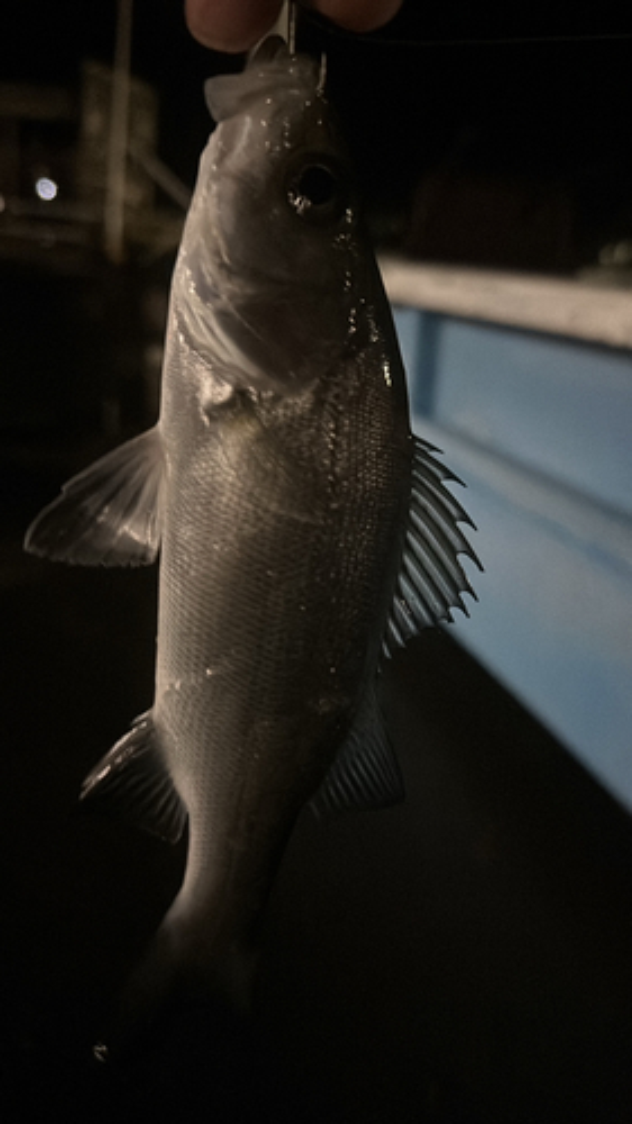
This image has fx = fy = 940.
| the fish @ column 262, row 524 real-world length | 18.0 centimeters |
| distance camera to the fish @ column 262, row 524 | 17.5 centimeters |
